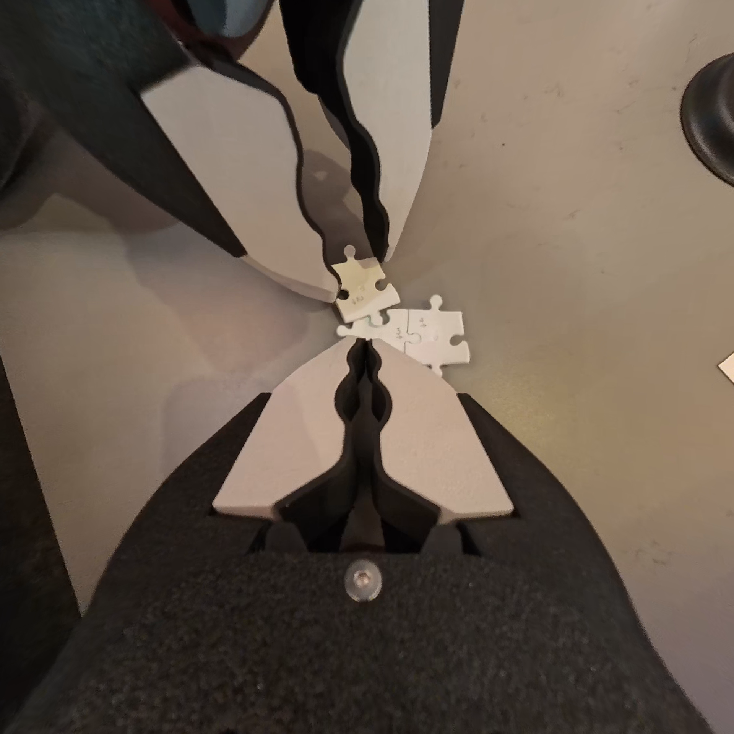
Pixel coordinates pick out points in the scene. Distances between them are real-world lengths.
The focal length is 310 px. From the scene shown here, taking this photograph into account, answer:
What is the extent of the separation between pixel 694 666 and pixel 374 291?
205mm

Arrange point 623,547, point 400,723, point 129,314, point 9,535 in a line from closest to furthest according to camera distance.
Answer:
point 400,723 < point 623,547 < point 129,314 < point 9,535

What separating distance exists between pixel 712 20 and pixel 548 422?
0.834 feet

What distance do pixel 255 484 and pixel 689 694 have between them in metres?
0.193

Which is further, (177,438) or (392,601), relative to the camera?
(177,438)

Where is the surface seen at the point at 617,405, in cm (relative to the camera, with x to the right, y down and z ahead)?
(11.6, 1.8, 14.3)

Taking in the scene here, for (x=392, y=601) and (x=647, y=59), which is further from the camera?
(x=647, y=59)

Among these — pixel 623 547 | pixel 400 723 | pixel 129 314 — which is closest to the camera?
pixel 400 723

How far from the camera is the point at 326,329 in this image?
5.96 inches

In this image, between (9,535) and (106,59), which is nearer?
(106,59)

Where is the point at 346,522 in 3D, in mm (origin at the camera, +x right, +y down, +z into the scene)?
(-9, 69, 136)

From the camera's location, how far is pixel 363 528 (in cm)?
13.6

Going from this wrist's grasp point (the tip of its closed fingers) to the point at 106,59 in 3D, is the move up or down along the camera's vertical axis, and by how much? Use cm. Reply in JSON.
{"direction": "up", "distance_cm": 4.3}

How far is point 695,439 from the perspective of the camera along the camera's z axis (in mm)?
139

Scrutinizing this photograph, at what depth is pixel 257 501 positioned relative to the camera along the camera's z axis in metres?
0.064

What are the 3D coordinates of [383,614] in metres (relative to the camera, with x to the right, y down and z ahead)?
(0.002, 0.037, 0.045)

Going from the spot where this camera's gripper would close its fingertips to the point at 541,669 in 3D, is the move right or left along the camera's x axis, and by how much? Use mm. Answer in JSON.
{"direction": "right", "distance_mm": 24}

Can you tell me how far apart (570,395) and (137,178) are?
0.567 ft

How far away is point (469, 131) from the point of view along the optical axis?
16.8 cm

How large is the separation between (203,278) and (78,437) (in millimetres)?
95

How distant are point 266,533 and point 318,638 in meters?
0.021

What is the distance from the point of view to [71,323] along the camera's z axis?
15.3 centimetres

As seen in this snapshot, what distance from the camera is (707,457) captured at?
0.138 meters

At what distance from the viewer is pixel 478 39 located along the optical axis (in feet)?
0.584

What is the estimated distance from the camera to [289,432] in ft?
0.264

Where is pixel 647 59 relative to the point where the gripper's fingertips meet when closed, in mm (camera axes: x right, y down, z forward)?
(159, -162, 30)

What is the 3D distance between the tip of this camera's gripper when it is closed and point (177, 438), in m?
0.098
